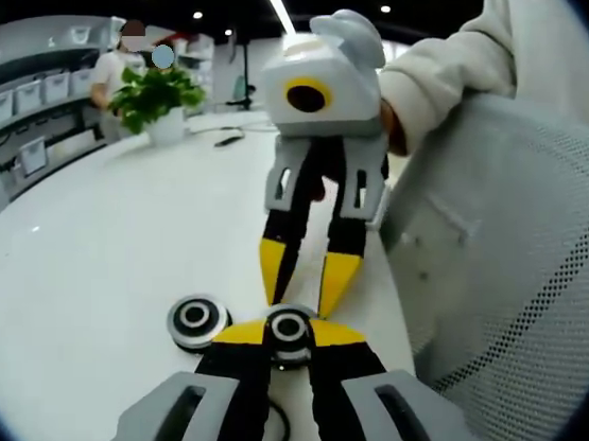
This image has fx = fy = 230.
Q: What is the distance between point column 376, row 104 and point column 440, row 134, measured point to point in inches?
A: Just about 5.9 inches.
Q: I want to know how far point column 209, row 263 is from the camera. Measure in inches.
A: Looks like 7.6 inches.
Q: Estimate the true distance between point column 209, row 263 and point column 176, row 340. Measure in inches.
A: 3.6 inches
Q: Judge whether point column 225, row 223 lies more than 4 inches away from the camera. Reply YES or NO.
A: YES.
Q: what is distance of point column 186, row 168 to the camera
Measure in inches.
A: It's roughly 16.8 inches from the lens.
